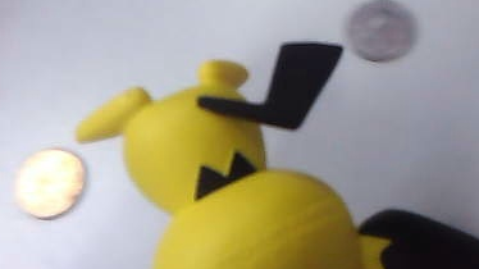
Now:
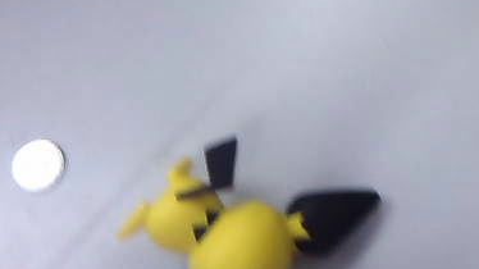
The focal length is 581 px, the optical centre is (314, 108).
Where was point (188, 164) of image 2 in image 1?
moved
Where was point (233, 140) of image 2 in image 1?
moved
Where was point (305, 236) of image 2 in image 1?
moved
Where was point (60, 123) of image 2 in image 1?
out of view
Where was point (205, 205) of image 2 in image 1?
moved
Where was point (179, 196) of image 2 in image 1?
moved
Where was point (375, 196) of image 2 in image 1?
moved
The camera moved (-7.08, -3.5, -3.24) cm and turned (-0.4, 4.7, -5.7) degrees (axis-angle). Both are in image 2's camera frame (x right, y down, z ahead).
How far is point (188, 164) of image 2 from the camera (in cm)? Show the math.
Match in image 1: it moved, so can't triangulate
Depth ≈ 20.0 cm
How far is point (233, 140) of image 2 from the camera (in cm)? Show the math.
Match in image 1: it moved, so can't triangulate
Depth ≈ 20.5 cm
